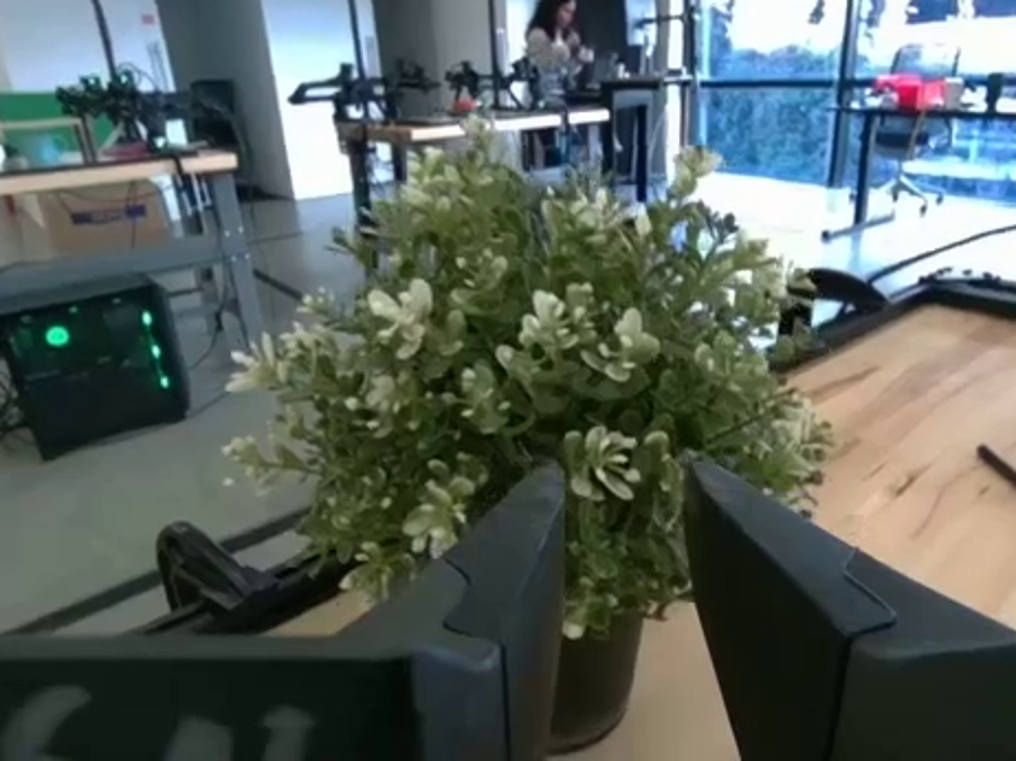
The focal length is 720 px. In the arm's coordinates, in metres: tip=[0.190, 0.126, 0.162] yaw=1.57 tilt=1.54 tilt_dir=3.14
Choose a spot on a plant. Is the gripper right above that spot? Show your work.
Plant: pixel (548, 388)
Going straight down, the gripper lands: below the picture
Offset right in the picture: about -0.011 m
Offset up in the picture: about 0.079 m
Picture right, in the arm's axes = (cos(yaw), sin(yaw)) = (cos(1.57), sin(1.57)) = (0.001, 1.000)
Picture up, in the arm's axes = (-sin(yaw), cos(yaw)) = (-1.000, 0.001)
Move = offset right * picture right + offset up * picture up = -0.011 * (0.001, 1.000) + 0.079 * (-1.000, 0.001) = (-0.079, -0.011) m
Goal = tip + move = (0.190, 0.126) + (-0.079, -0.011) = (0.111, 0.115) m
Distance to move = sqrt((-0.079)^2 + (-0.011)^2) = 0.080 m
Lined up (within 0.02 m)? 0.080 >= 0.02, so no
